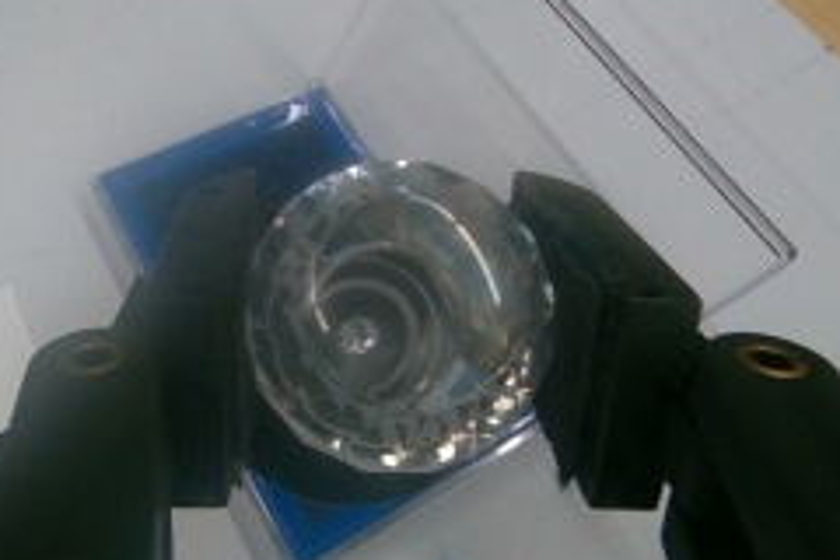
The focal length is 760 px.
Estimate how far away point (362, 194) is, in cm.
8.8
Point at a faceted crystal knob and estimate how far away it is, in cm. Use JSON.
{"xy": [400, 292], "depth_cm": 8.6}
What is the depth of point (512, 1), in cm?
20.8
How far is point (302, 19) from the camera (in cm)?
30.6
